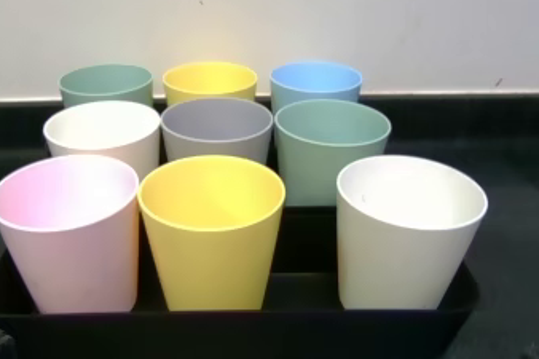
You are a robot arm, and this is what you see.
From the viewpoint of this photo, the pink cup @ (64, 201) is 29.0 cm away.
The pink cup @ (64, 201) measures 6.4 cm across.
